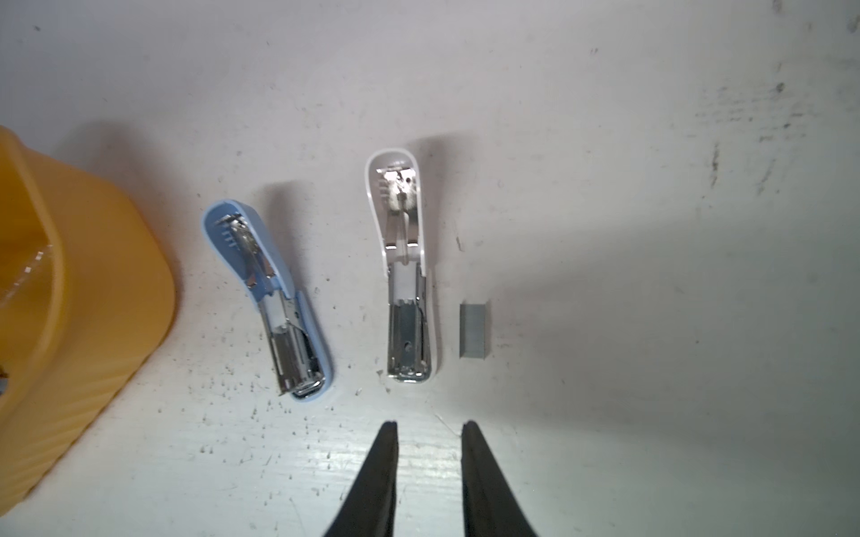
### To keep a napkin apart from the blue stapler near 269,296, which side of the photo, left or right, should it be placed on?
Right

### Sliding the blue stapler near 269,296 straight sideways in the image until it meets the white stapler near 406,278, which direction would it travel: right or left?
Right

